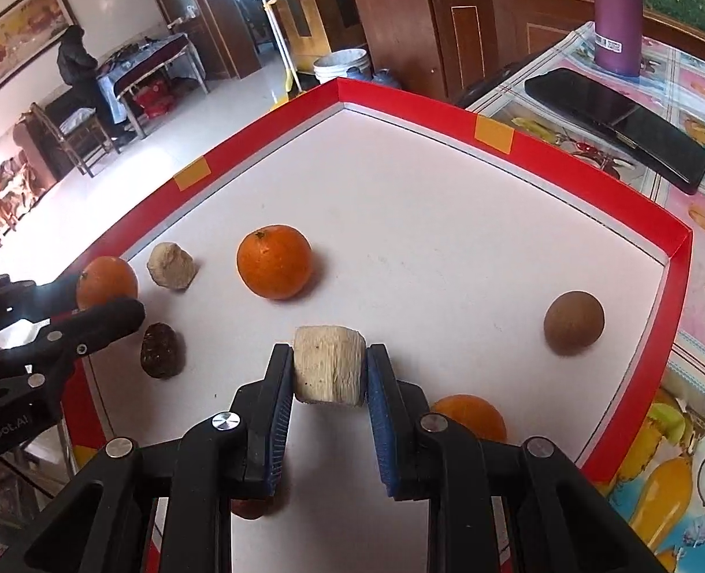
* **the pale chunk at (329,372) camera depth:** 11.0 centimetres
* **depth reading for point (39,175):** 262.3 centimetres
* **point (382,199) z distance from camera:** 19.1 centimetres
